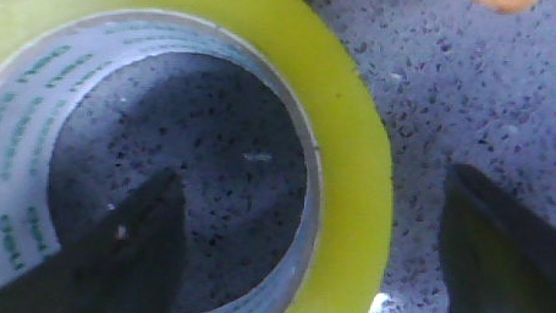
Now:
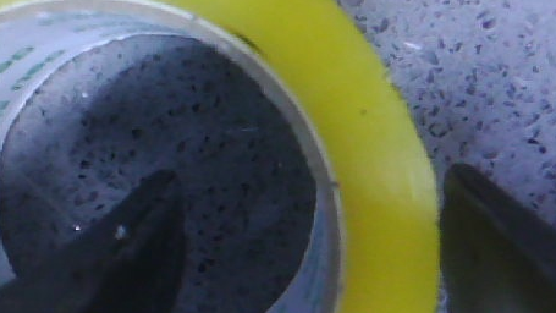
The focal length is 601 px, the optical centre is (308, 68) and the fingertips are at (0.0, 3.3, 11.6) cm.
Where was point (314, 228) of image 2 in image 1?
[304, 210]
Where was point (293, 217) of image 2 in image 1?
[288, 200]
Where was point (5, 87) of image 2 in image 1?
[66, 87]
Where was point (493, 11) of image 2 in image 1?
[449, 38]
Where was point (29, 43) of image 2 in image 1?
[90, 50]
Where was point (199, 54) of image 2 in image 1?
[215, 68]
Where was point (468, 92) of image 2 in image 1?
[430, 101]
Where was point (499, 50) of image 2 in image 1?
[454, 68]
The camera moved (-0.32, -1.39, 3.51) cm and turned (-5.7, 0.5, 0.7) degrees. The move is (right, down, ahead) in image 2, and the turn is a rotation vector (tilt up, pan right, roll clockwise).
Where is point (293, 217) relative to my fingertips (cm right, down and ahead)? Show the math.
In image 1: (288, 200)
Lens distortion: small
Without the rotation = (288, 200) rotated by (5.7, -0.5, -0.7) degrees = (284, 139)
Parallax in y = 139 - 217 = -78 px
Pixels from centre = 139 - 68 = 71 px
Depth = (focal length * move down - pixels from centre * move ahead) / parallax = (601 * (-1.39) - 71 * 3.51) / (-78) = (-835.39 - 249.21) / (-78) = -1084.6 / (-78) = 13.9 cm
Right of the camera = (x - centre x) * depth / focal length = (293 - 308) * 13.9 / 601 = -0.3 cm
Down from the camera = (y - centre y) * depth / focal length = (217 - 68) * 13.9 / 601 = 3.4 cm
Offset = (right, down, depth) - fingertips = (-0.3, 3.4, 13.9) - (0.0, 3.3, 11.6) = (-0.3, 0.1, 2.3) cm
Between the fingers? no
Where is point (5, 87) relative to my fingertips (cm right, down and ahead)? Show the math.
In image 1: (66, 87)
Lens distortion: small
Without the rotation = (66, 87) rotated by (5.7, -0.5, -0.7) degrees = (59, 30)
Parallax in y = 30 - 87 = -57 px
Pixels from centre = 30 - 68 = -38 px
Depth = (focal length * move down - pixels from centre * move ahead) / parallax = (601 * (-1.39) - (-38) * 3.51) / (-57) = (-835.39 - (-133.38)) / (-57) = -702.01 / (-57) = 12.3 cm
Right of the camera = (x - centre x) * depth / focal length = (5 - 308) * 12.3 / 601 = -6.2 cm
Down from the camera = (y - centre y) * depth / focal length = (87 - 68) * 12.3 / 601 = 0.4 cm
Offset = (right, down, depth) - fingertips = (-6.2, 0.4, 12.3) - (0.0, 3.3, 11.6) = (-6.2, -2.9, 0.7) cm
Between the fingers? no
